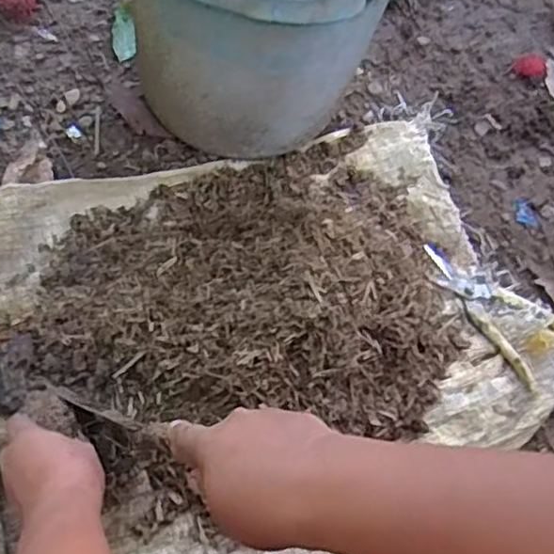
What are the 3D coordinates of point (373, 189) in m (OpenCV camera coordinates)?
(0.116, -0.107, 0.791)

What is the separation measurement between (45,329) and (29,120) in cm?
29.2

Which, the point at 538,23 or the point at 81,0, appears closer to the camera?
the point at 81,0

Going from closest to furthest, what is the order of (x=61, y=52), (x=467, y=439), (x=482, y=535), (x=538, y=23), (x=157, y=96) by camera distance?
(x=482, y=535) < (x=467, y=439) < (x=157, y=96) < (x=61, y=52) < (x=538, y=23)

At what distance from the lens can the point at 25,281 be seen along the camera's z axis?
66.5 centimetres

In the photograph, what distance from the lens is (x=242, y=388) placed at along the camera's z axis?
561 mm

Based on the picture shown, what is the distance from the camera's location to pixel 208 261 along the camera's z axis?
2.103 feet

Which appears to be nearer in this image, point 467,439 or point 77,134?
point 467,439

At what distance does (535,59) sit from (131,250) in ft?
2.137

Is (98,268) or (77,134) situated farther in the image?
(77,134)

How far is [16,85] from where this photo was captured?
79.3cm

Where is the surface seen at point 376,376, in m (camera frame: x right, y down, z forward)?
(0.092, 0.092, 0.637)

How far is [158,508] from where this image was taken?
0.588 meters

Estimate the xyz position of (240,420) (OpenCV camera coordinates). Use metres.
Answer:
(-0.023, 0.085, 0.401)

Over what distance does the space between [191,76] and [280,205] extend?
0.527 ft

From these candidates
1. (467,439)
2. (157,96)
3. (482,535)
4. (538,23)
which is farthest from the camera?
(538,23)

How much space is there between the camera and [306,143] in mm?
808

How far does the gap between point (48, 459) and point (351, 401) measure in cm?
27.7

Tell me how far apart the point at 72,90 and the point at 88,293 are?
30.3cm

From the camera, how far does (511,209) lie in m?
0.830

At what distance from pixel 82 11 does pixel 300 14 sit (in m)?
0.479

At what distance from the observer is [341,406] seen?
2.001 feet

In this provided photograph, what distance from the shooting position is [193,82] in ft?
2.145
